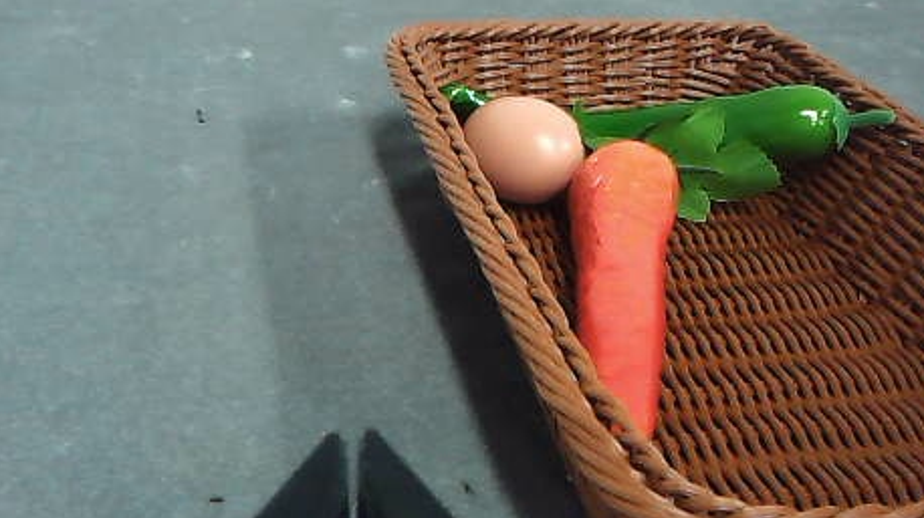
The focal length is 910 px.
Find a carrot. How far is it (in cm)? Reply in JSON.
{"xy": [624, 196], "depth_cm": 32.2}
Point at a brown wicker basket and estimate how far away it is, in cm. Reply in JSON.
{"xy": [812, 468], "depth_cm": 26.8}
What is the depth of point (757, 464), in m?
0.268
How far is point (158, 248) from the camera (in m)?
0.363
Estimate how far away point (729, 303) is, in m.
0.335
